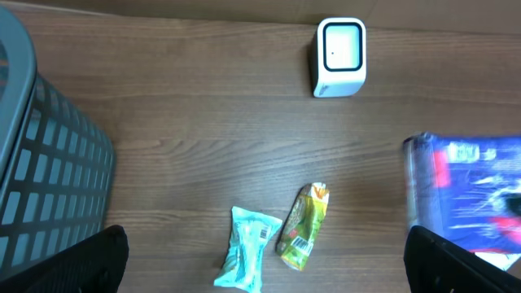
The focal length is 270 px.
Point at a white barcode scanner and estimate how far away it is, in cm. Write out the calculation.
Position in the image: (337, 52)
Edges: (337, 18), (337, 96)
Span in the image = 96 - 18 = 78 px
Actual span ≈ 13.8 cm
Depth = focal length × actual span / span in the image = 270 × 13.8 / 78 = 47.8 cm
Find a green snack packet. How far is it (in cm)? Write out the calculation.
Position in the image: (299, 235)
Edges: (287, 264), (320, 183)
Span in the image = √((320 - 287)² + (264 - 183)²) = 87 px
Actual span ≈ 13.5 cm
Depth = focal length × actual span / span in the image = 270 × 13.5 / 87 = 41.9 cm
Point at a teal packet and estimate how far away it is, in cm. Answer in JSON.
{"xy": [256, 226], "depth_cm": 43.1}
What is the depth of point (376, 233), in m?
0.476
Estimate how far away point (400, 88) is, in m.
0.546
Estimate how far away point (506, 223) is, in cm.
26.3
